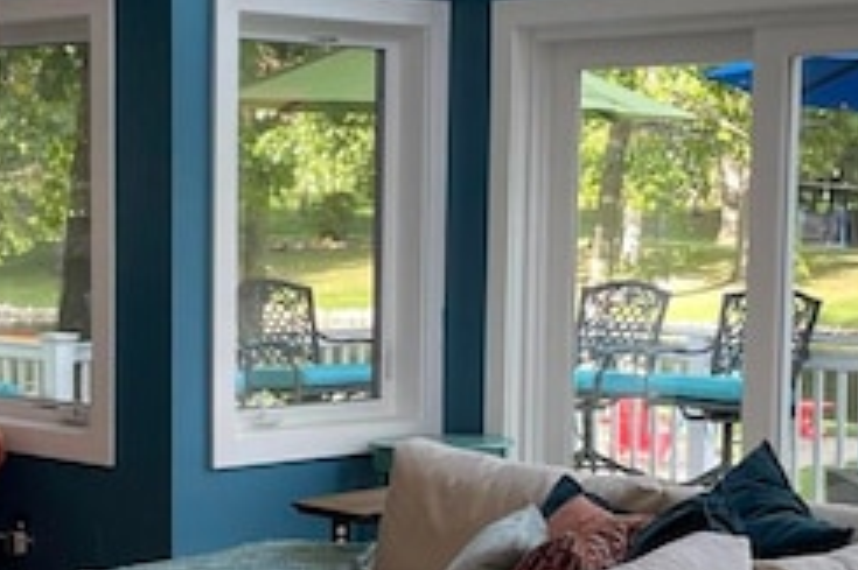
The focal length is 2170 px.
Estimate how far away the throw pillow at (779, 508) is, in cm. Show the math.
Endpoints: (740, 457), (834, 552)
Real size ≈ 26.7 cm
Apparent size = √((834 − 740)² + (552 − 457)²) = 134 px
Distance from the camera = focal length × real size ÷ apparent size = 2170 × 26.7 ÷ 134 = 432.4 cm
